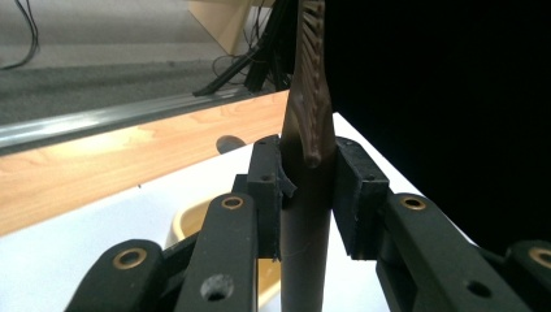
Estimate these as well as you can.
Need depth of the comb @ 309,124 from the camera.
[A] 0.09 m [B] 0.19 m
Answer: A
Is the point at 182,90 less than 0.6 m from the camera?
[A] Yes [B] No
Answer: B
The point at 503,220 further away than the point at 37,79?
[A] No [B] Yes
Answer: A
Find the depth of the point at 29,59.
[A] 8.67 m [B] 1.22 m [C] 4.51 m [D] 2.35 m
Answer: B
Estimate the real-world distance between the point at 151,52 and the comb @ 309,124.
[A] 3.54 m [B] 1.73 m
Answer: B
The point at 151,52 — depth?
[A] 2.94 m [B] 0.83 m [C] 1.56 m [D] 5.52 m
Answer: C
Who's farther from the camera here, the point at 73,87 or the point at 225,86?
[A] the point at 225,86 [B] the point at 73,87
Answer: A
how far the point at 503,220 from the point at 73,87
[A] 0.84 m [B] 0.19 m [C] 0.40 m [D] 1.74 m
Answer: D
